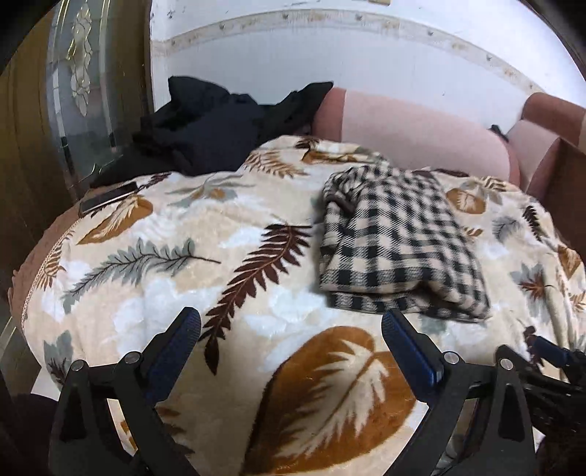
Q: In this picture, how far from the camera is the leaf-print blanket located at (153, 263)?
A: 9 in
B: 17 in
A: A: 9 in
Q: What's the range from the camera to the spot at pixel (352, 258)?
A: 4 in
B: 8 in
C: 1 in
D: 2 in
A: B: 8 in
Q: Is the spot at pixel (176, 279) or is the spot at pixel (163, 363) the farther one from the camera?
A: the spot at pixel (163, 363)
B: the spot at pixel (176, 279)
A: B: the spot at pixel (176, 279)
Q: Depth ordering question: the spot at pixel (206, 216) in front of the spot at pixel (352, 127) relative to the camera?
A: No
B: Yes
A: B: Yes
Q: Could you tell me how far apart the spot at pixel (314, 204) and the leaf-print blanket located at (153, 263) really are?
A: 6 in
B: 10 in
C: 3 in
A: B: 10 in
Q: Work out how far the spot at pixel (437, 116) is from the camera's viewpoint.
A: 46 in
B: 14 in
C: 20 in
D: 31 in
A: C: 20 in
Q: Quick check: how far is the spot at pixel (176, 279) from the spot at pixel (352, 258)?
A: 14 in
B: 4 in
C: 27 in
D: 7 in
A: D: 7 in
